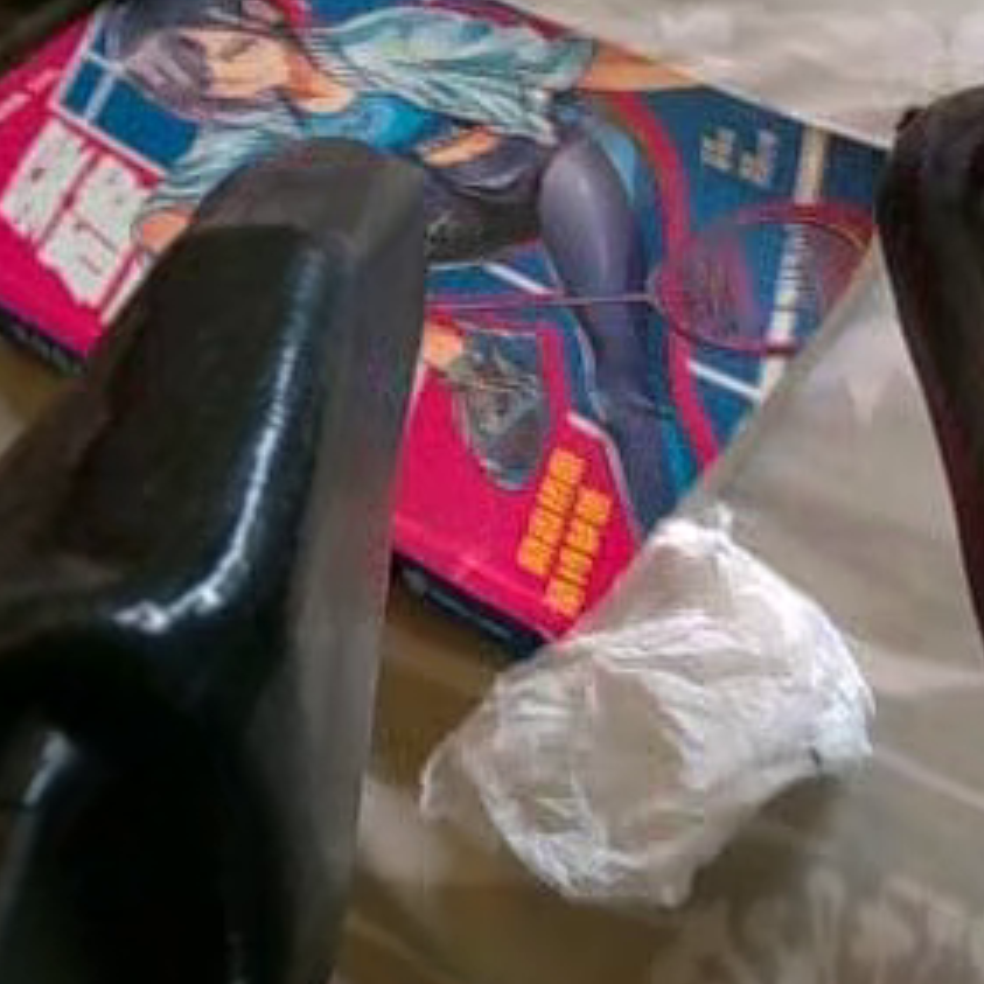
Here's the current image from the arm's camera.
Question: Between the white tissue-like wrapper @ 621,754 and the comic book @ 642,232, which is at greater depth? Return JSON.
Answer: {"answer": "comic book"}

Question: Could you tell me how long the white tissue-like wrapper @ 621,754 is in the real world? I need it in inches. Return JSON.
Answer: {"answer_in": 2.9}

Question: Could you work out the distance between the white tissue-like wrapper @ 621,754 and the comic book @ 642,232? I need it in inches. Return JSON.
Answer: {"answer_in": 5.1}

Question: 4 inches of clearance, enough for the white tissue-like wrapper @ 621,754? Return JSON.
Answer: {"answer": true}

